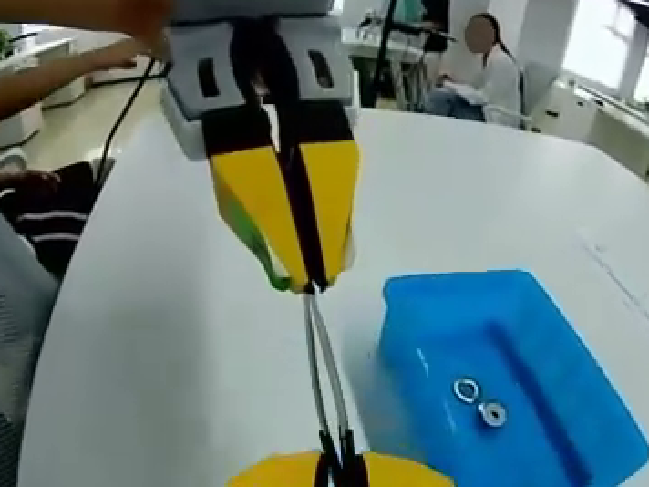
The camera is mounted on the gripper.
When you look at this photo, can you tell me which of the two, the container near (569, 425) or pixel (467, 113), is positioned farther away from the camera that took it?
pixel (467, 113)
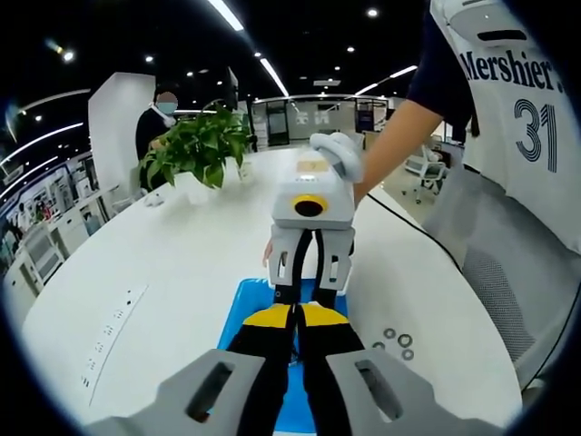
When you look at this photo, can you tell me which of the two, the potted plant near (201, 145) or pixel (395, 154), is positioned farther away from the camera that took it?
potted plant near (201, 145)
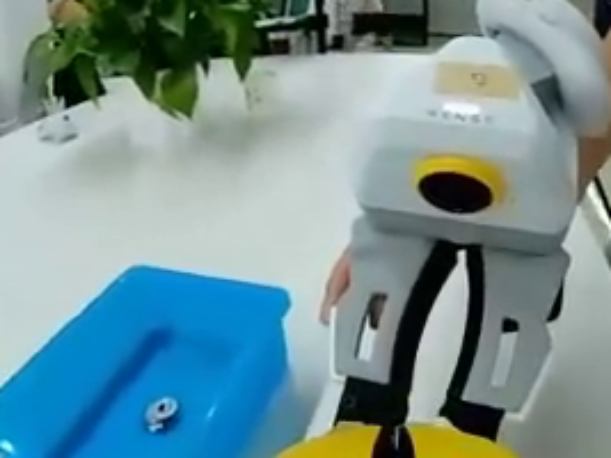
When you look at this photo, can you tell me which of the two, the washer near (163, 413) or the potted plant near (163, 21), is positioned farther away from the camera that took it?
potted plant
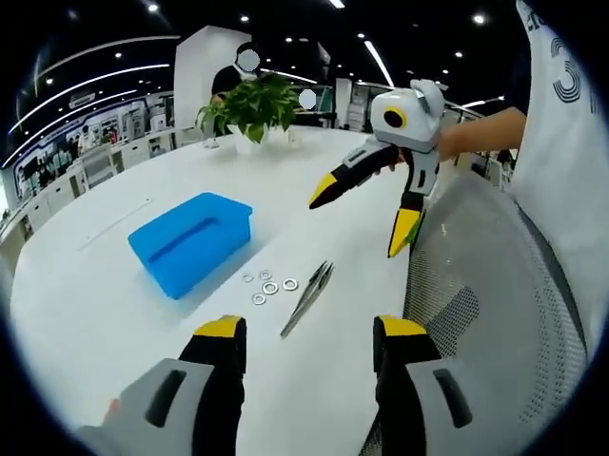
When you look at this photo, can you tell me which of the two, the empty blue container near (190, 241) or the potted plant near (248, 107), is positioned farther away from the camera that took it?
potted plant
